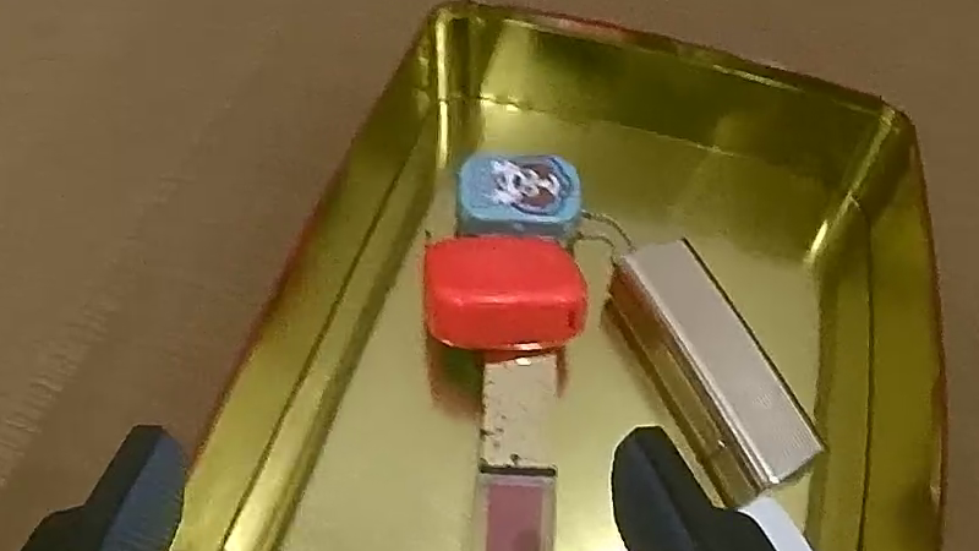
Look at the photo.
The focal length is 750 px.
Q1. Is the width of the red case at (502, 293) above 9 centimetres? Return a boolean.
A1. false

Q2. I'd like to know the distance between the blue mini tin at (520, 195) and the gold bar at (720, 372). (in centimeters)
A2. They're about 8.3 centimetres apart.

Q3. Give me the depth of the blue mini tin at (520, 195). (in centimeters)
A3. Maybe 23.5 centimetres.

Q4. Find the depth of the gold bar at (720, 372). (in centimeters)
A4. Looks like 19.6 centimetres.

Q5. I'd like the distance from the camera to the red case at (502, 293). (in centimeters)
A5. Close to 20.3 centimetres.

Q6. Camera distance of the lip gloss tube at (512, 513)? (in centimeters)
A6. Its depth is about 17.8 centimetres.

Q7. Give the depth of the gold tin at (908, 293) relative to the camera. (in centimeters)
A7. The camera is 18.6 centimetres from the gold tin at (908, 293).

